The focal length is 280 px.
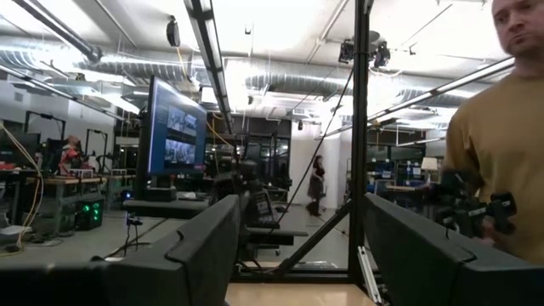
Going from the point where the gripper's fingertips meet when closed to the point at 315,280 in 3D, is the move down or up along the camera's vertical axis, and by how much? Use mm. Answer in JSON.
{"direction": "down", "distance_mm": 332}

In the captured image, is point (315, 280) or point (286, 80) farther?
point (286, 80)

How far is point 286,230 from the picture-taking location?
3.703 feet

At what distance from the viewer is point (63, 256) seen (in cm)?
325.5

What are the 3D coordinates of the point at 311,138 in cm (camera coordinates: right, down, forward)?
(79.9, -36.0, 589.6)

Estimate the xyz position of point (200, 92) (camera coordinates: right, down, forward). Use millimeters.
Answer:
(-1495, -1286, 5555)

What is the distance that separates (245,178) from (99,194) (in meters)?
5.746

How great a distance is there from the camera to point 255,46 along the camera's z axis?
14.543 ft

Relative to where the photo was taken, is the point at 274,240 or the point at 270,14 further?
the point at 270,14

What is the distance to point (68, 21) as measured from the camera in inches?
158.55

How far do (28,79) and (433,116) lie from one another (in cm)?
773.5

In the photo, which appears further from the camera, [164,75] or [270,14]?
[164,75]

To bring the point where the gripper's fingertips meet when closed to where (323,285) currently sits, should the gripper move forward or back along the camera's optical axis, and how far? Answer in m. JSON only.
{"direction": "forward", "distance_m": 0.643}

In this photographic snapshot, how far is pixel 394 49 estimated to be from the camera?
416.7 centimetres

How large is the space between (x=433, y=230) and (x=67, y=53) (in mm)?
5838

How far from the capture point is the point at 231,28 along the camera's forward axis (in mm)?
4015

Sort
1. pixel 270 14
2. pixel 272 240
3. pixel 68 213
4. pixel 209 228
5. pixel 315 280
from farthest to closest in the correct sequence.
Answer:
pixel 68 213 → pixel 270 14 → pixel 272 240 → pixel 315 280 → pixel 209 228

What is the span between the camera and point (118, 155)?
5.692 m

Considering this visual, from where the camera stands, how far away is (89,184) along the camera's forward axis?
5.112 m

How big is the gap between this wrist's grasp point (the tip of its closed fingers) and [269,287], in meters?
0.687

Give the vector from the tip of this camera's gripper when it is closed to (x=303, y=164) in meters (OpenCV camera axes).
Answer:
(0.597, 0.163, 5.694)

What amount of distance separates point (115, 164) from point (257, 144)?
9.808ft

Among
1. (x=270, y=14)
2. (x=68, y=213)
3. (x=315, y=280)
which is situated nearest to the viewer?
(x=315, y=280)

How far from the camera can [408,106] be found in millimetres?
4801

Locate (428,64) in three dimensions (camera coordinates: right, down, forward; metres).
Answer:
(2.538, -1.504, 4.477)

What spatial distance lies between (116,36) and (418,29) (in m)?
4.528

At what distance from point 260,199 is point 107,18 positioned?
4.576m
